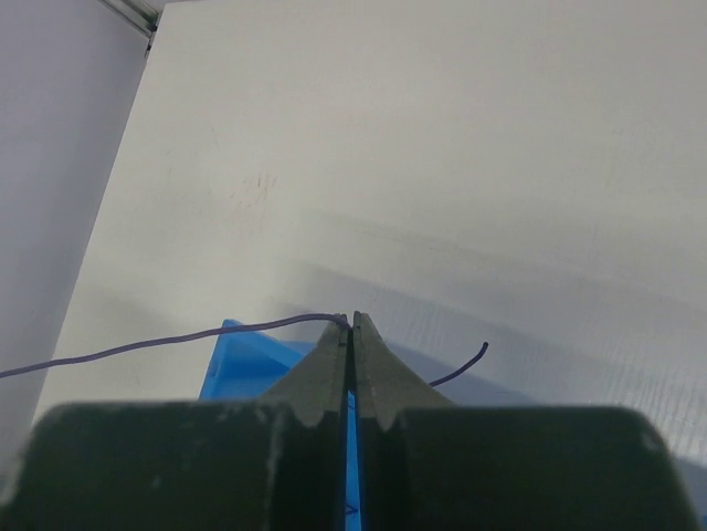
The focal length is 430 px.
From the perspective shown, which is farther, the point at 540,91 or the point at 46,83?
the point at 46,83

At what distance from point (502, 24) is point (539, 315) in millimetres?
254

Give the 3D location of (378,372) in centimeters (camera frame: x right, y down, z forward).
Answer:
(0.5, 2.2, 9.3)

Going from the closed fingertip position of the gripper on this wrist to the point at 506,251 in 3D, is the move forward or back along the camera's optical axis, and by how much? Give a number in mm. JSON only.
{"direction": "forward", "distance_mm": 193}

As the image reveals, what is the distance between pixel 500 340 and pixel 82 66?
649 mm

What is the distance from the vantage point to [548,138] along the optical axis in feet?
1.122

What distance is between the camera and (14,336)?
0.600m

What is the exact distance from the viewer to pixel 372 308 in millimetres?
384

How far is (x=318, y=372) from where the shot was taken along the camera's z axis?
9.3 centimetres

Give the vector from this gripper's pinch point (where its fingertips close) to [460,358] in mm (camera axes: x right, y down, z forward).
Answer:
(86, 53, 195)

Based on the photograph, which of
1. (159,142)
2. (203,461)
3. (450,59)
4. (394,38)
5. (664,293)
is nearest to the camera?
(203,461)

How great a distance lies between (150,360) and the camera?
49.3 cm

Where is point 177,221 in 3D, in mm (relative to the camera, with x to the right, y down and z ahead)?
(-211, -59, 512)

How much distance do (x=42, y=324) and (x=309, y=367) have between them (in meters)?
0.699

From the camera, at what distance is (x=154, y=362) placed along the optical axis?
0.490 m

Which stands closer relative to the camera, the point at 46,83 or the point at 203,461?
the point at 203,461

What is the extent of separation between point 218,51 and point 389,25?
231 millimetres

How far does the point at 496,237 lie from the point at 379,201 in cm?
11.1

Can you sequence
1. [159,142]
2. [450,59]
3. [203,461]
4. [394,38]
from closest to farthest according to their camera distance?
1. [203,461]
2. [450,59]
3. [394,38]
4. [159,142]

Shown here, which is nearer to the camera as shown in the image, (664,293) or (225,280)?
(664,293)

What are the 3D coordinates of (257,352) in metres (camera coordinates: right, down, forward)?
(-0.076, 0.063, 0.336)

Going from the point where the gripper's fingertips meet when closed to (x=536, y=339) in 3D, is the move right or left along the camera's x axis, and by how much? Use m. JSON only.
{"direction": "right", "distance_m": 0.138}

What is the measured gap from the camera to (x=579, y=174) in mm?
328

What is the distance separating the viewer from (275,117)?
471 mm

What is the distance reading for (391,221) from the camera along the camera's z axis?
0.390 metres

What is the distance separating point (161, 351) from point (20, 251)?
280 mm

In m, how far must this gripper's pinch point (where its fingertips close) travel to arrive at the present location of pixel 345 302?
0.248
